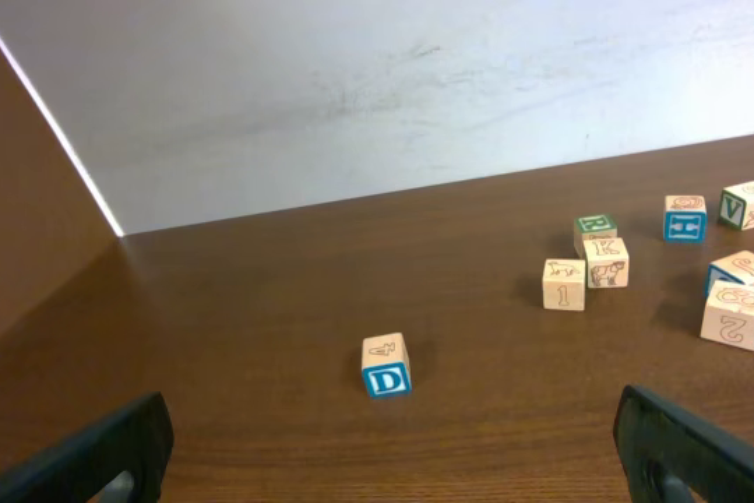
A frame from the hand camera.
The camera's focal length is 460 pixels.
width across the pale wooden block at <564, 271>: 1.2 inches
